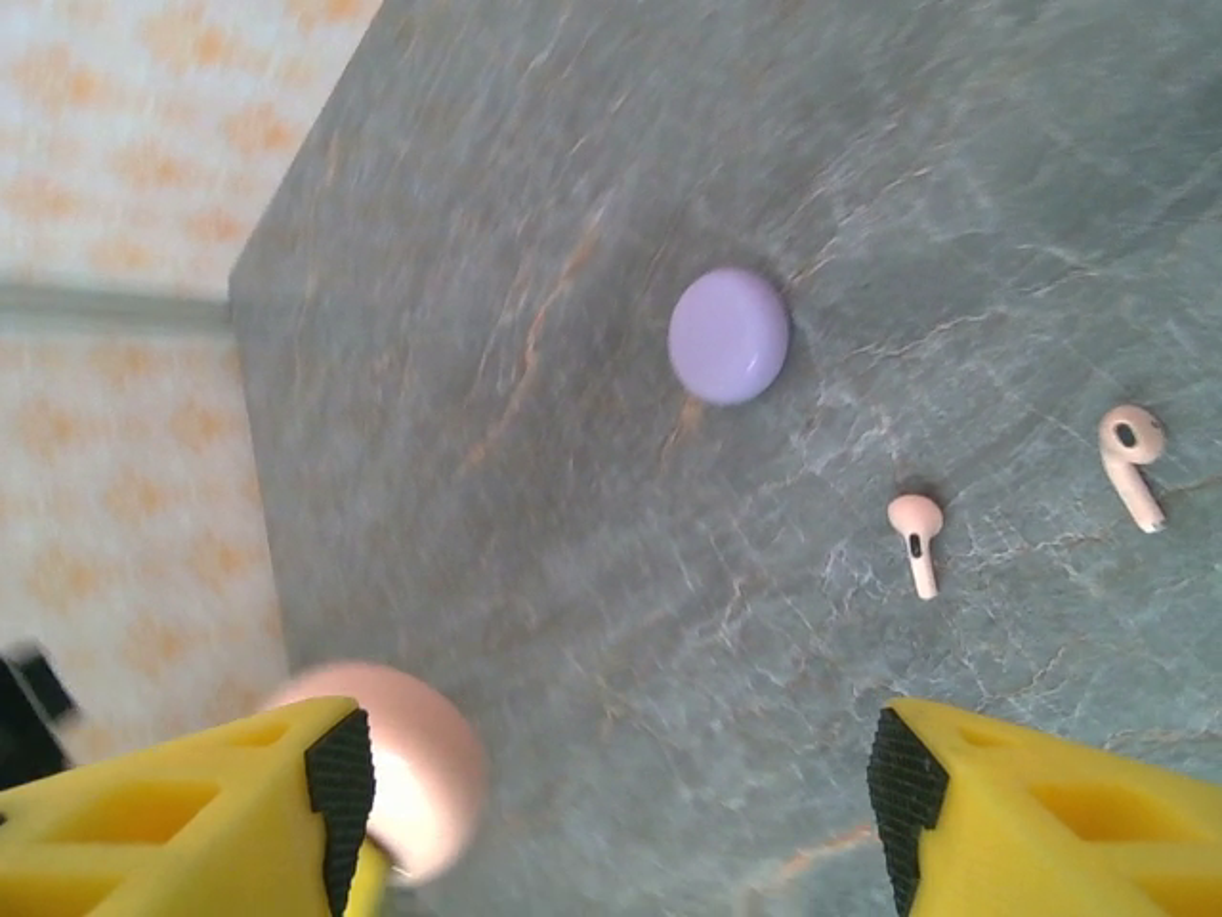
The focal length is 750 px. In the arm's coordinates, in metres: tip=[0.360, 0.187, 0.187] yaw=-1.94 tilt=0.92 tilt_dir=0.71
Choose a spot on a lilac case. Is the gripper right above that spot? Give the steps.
Lilac case: pixel (726, 339)
Spot straight below the gripper: (1086, 552)
Offset right in the picture ≈ -0.110 m
Offset up in the picture ≈ 0.063 m
Picture right, in the arm's axes = (cos(yaw), sin(yaw)) = (cos(-1.94), sin(-1.94)) = (-0.361, -0.933)
Picture up, in the arm's axes = (-sin(yaw), cos(yaw)) = (0.933, -0.361)
Move = offset right × picture right + offset up × picture up = -0.110 × (-0.361, -0.933) + 0.063 × (0.933, -0.361) = (0.098, 0.080) m
Target = tip + move = (0.360, 0.187) + (0.098, 0.080) = (0.458, 0.267) m
Length of the move = √(0.098² + 0.080²) = 0.127 m
Lined up (within 0.02 m)? 0.127 ≥ 0.02, so no
